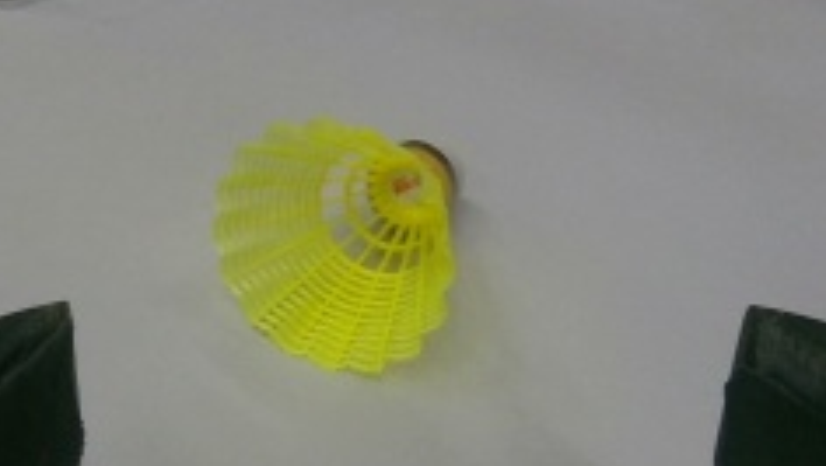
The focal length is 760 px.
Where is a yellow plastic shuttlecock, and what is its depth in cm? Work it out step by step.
Pixel: (344, 243)
Edges: (218, 247), (453, 247)
Size in pixels = 453 - 218 = 235 px
True size ~ 6.4 cm
Distance = focal length * true size / size in pixels = 760 * 6.4 / 235 = 20.7 cm
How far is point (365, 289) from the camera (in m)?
0.214
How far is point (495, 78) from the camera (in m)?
0.308
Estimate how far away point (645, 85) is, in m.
0.301
